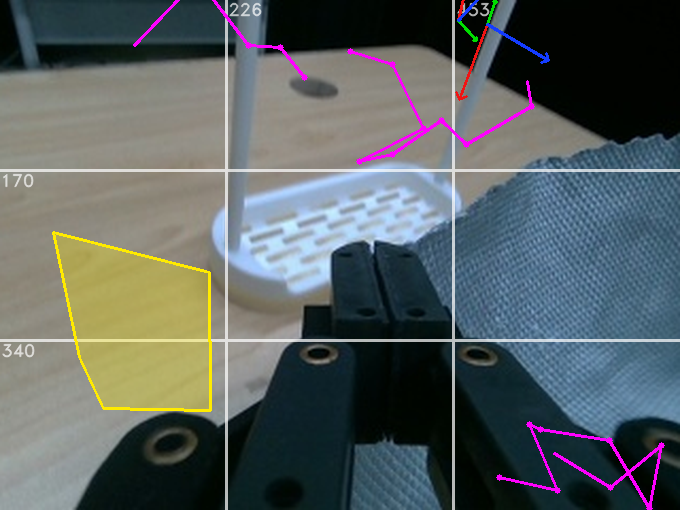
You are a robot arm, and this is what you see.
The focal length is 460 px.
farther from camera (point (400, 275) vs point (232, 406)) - point (232, 406)
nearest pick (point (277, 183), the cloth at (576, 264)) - the cloth at (576, 264)
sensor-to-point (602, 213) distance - 0.198 meters
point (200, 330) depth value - 0.215 meters
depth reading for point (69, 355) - 0.191 meters
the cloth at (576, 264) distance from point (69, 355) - 0.219 meters
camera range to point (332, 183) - 0.288 meters
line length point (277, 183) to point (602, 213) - 0.201 meters
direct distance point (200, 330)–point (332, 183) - 0.124 meters
